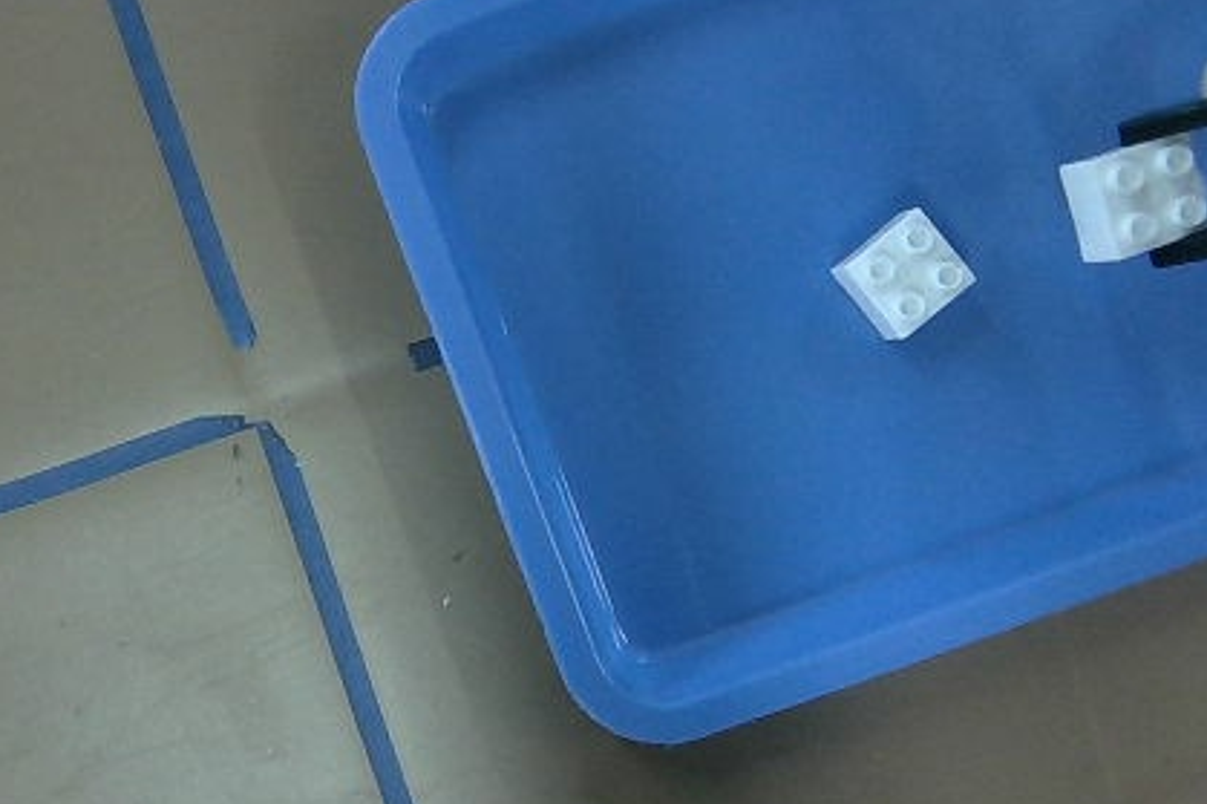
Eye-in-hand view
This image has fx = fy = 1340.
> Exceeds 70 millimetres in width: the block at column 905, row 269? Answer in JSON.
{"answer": false}
